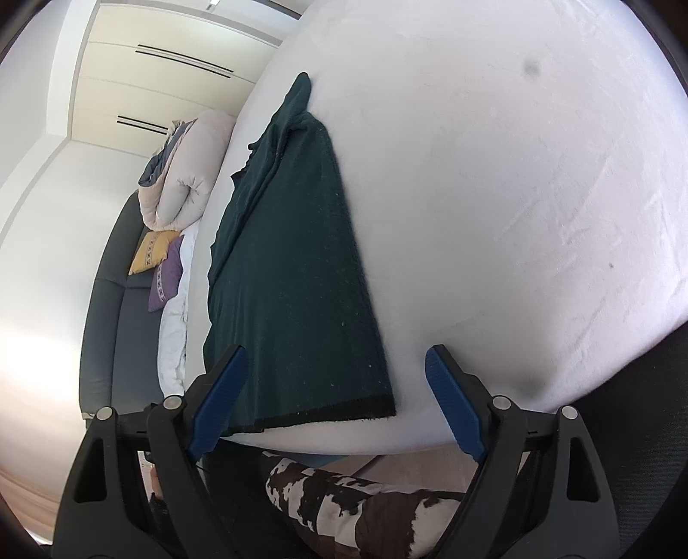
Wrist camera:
From where the camera stands, is the cow-print cloth at (366, 504) or the rolled duvet at (190, 181) closer?

the cow-print cloth

Estimate the camera's range to the spot at (351, 325). [meters]

0.183 m

Between the dark sofa at (117, 310) and the spot at (379, 190), which is nearer the lens?

the spot at (379, 190)

How far is the spot at (391, 243) from me, looking through this camera, in meters?

0.167 m

The spot at (151, 370) and the spot at (278, 183): which of them is farther from the lens?

the spot at (151, 370)

Which sits further from the lens, the spot at (233, 351) or the spot at (154, 95)?

the spot at (154, 95)

